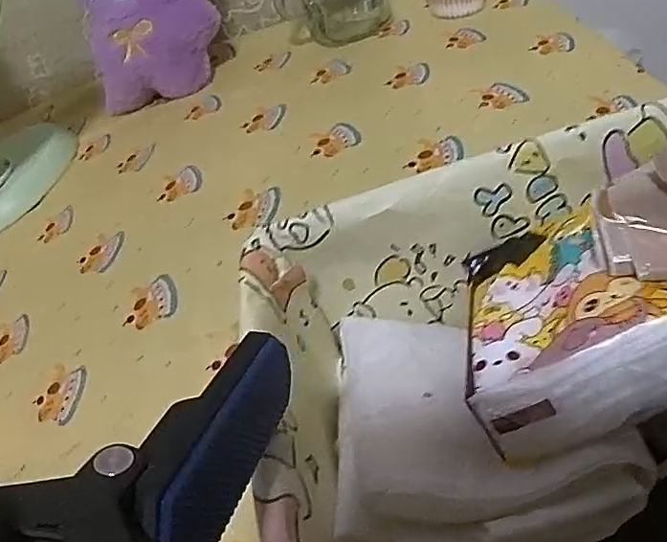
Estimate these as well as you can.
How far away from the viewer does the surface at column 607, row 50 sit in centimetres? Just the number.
39.0
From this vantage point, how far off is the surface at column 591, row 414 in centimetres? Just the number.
11.5
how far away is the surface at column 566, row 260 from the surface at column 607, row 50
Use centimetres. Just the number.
33.0
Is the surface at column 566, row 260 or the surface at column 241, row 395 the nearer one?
surface at column 241, row 395
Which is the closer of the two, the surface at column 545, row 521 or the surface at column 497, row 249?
surface at column 545, row 521
